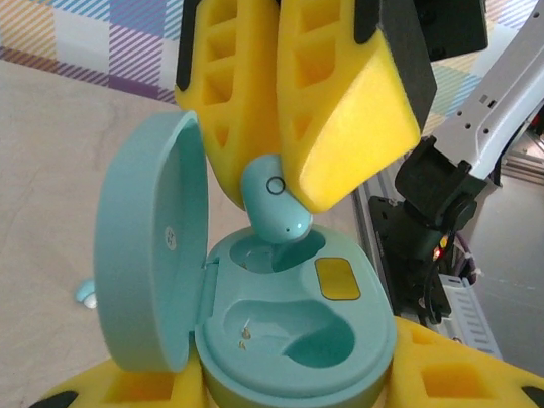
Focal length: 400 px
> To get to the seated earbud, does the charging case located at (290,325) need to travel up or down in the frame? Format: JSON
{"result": "up"}
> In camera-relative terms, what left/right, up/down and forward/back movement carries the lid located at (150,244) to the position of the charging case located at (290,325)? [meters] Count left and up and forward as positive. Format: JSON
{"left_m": -0.019, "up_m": -0.019, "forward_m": 0.024}
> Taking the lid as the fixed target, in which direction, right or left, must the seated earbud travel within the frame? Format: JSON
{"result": "left"}
